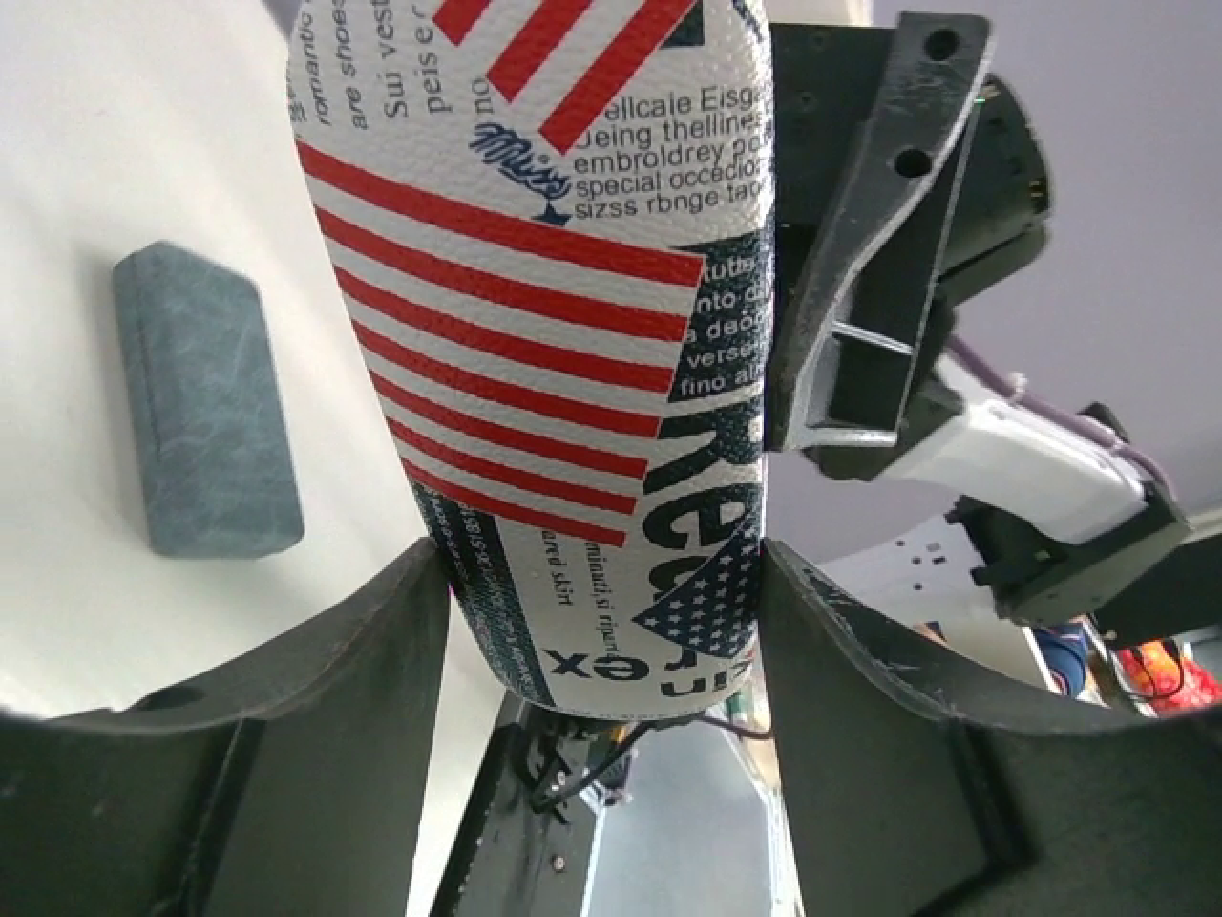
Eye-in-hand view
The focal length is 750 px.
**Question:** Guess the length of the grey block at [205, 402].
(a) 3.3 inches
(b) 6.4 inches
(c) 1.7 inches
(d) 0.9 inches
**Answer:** (b) 6.4 inches

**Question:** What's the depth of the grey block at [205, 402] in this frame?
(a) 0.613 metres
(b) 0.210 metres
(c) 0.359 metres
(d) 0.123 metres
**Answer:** (c) 0.359 metres

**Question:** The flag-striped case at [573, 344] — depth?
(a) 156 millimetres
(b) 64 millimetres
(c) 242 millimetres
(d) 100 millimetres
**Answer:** (d) 100 millimetres

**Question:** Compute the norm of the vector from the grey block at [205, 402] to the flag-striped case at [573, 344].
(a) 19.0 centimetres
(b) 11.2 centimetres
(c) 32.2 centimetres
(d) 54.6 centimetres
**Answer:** (c) 32.2 centimetres

